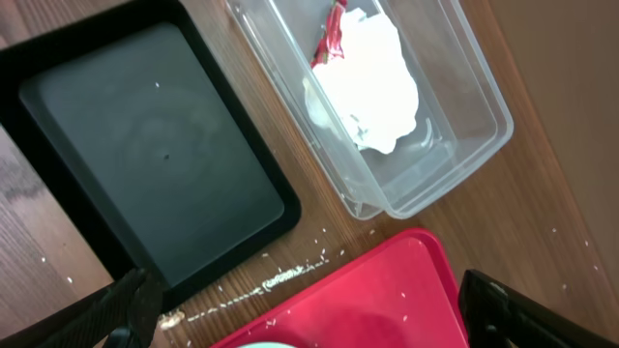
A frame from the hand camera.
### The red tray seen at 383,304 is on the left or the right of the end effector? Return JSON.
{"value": "right"}

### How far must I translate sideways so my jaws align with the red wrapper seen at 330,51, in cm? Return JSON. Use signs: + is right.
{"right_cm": 2.4}

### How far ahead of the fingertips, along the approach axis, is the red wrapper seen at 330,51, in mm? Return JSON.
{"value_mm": 317}

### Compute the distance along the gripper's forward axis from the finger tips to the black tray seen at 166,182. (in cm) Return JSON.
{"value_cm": 22.4}

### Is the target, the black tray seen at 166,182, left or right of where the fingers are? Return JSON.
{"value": "left"}

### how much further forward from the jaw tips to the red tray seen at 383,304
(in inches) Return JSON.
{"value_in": 8.7}

